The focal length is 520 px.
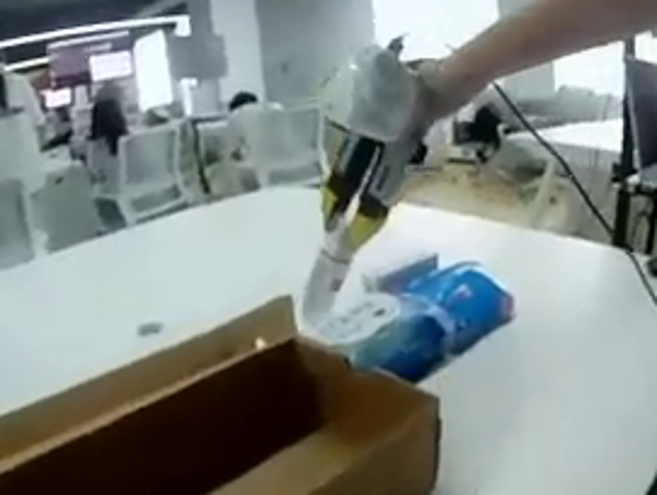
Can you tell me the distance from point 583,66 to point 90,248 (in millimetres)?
4859

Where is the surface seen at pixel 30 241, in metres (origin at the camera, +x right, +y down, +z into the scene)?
(-1.162, -0.053, 1.780)

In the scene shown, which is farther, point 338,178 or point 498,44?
point 338,178

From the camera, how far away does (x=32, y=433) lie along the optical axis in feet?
1.340

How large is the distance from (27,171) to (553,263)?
2.689 m

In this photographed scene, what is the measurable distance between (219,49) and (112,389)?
3.992 metres

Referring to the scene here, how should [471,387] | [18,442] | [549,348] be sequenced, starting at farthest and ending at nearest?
[549,348], [471,387], [18,442]

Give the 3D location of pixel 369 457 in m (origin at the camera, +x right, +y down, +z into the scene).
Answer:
(0.025, 0.122, 0.284)

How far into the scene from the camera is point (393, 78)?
0.387 meters

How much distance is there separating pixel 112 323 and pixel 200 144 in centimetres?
347.9

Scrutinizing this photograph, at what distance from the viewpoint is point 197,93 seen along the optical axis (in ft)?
13.213

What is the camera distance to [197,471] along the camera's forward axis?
1.230ft

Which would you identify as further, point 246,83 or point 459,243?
point 246,83

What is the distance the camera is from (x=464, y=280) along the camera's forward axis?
1.941ft

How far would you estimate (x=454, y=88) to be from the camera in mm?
425

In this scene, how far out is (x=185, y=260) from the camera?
3.034 feet

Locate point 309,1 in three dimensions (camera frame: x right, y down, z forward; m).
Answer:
(-0.225, -3.339, 6.400)

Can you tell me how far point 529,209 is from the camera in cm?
378.5

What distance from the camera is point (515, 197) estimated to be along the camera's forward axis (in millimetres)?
4092

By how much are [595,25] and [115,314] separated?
707mm

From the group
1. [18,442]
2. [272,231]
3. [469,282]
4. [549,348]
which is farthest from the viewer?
[272,231]

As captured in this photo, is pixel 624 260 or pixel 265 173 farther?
pixel 265 173

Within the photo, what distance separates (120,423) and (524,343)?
44.2cm
